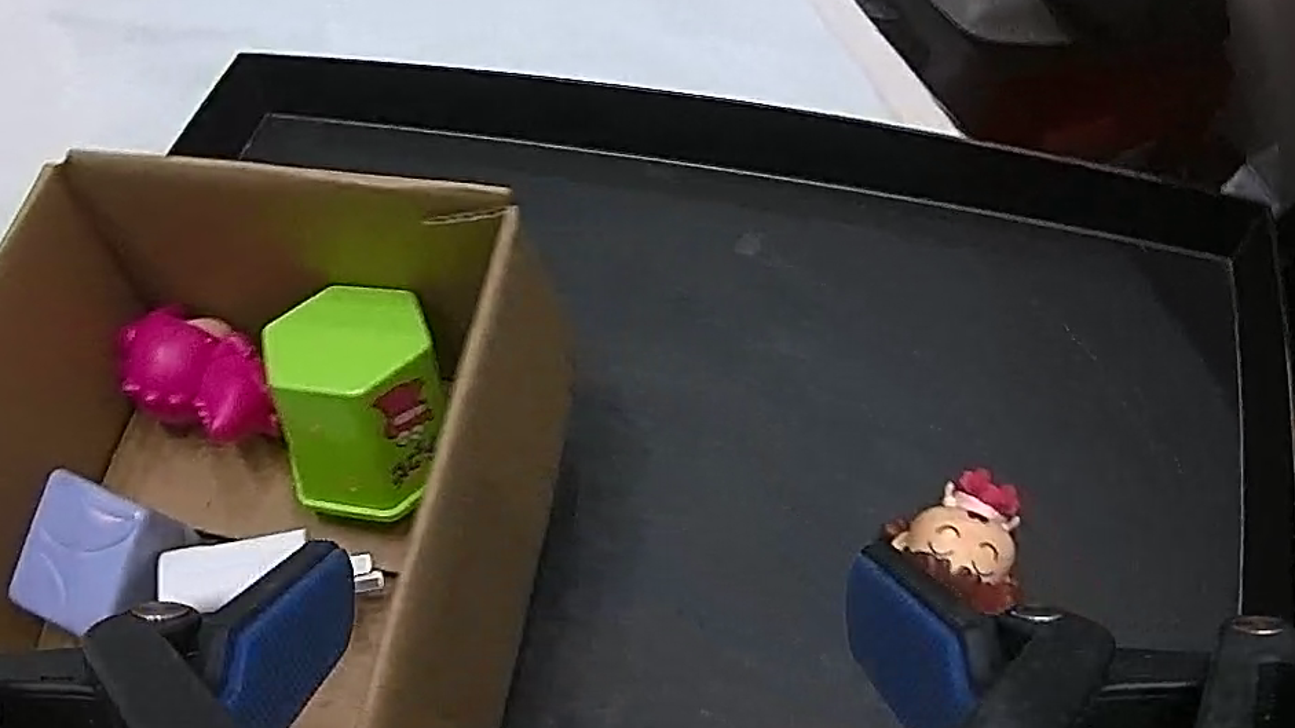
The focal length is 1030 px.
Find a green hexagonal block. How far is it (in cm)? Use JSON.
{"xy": [348, 357], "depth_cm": 27.7}
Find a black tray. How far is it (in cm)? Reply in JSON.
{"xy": [815, 319], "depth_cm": 34.6}
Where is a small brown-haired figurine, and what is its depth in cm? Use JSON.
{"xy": [961, 544], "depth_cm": 27.1}
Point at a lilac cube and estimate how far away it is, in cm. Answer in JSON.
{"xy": [88, 556], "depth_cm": 26.1}
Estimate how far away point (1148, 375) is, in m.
0.321
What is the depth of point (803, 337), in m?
0.343
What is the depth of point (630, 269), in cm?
36.5
